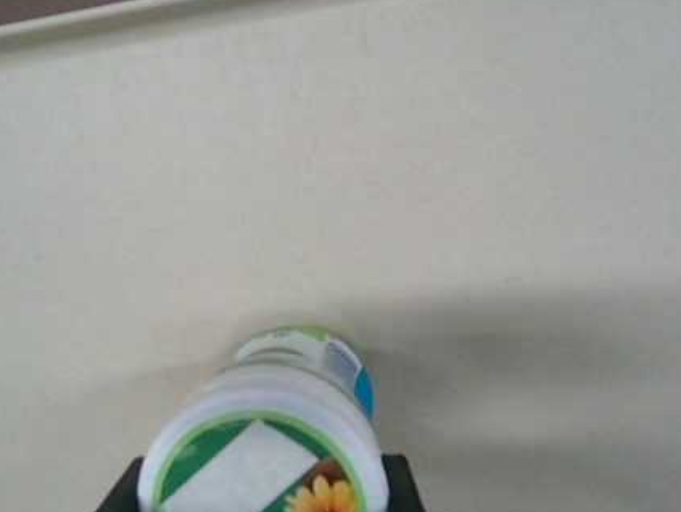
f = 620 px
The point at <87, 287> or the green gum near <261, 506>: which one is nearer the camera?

That would be the green gum near <261, 506>.

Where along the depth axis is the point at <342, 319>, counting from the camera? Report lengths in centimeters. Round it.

Its depth is about 21 cm.

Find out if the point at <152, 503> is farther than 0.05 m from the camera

yes

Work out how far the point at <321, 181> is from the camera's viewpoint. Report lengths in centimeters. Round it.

Roughly 21 cm from the viewpoint.

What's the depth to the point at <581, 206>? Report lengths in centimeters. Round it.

It's about 21 cm away.

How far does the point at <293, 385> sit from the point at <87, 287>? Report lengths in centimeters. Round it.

Somewhere around 11 cm.

